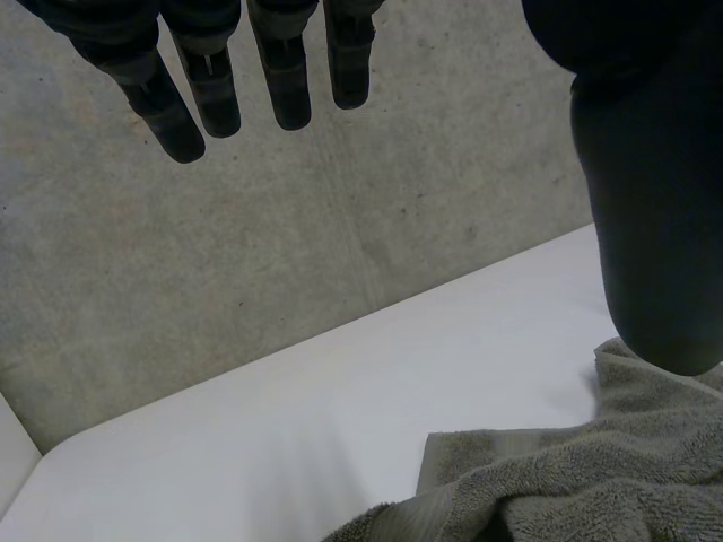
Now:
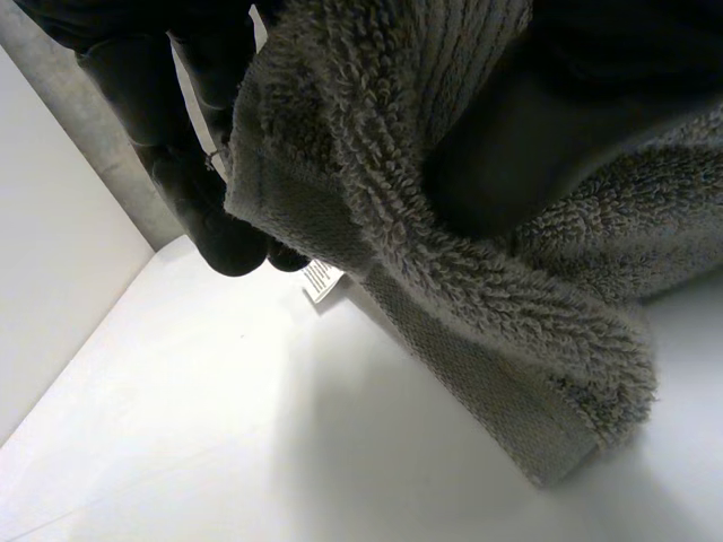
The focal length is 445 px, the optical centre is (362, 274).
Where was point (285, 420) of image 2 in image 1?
out of view
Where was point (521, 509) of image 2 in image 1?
out of view
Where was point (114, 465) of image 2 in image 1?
out of view
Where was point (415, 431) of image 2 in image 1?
out of view
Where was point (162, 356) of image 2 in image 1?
out of view
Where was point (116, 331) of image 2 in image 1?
out of view
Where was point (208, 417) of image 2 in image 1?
out of view
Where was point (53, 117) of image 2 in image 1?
out of view
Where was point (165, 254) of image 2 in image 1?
[54, 467]
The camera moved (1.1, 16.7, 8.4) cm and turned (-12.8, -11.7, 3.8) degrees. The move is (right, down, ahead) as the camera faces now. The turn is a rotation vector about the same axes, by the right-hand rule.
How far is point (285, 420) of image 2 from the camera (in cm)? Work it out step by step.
In image 1: out of view, so can't triangulate
Depth ~ 19.6 cm
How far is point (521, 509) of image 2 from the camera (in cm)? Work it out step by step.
In image 1: out of view, so can't triangulate
Depth ~ 12.0 cm
